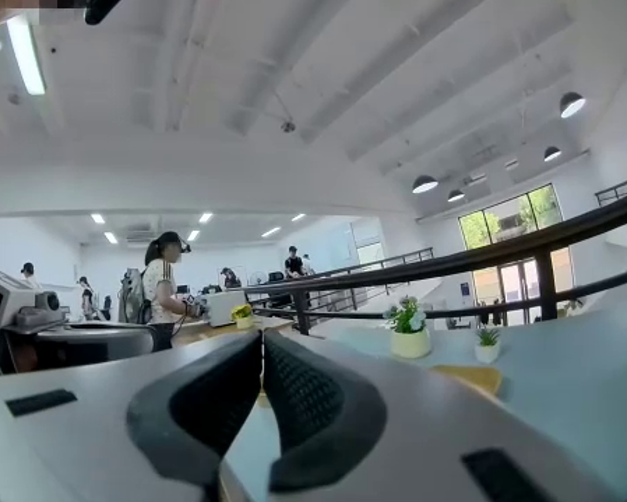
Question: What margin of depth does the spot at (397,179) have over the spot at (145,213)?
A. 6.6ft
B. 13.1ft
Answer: B. 13.1ft

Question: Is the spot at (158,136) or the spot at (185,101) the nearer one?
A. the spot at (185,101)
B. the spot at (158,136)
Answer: A. the spot at (185,101)

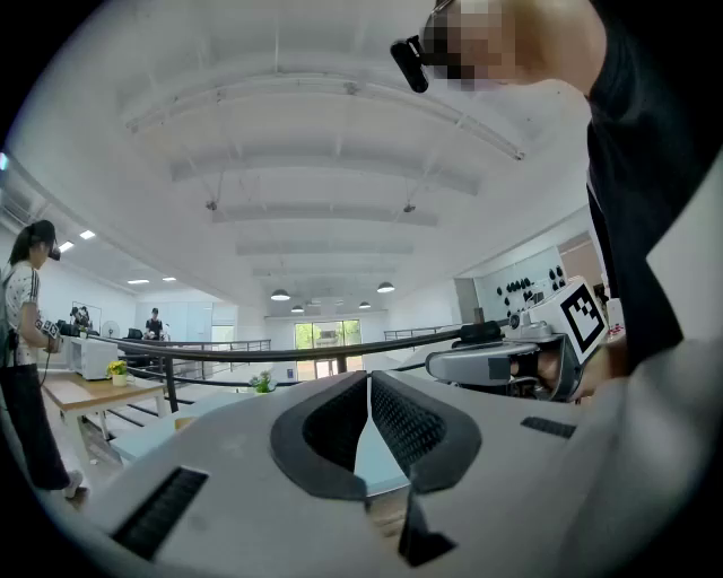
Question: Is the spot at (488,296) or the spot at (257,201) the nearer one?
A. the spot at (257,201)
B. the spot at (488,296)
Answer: A. the spot at (257,201)

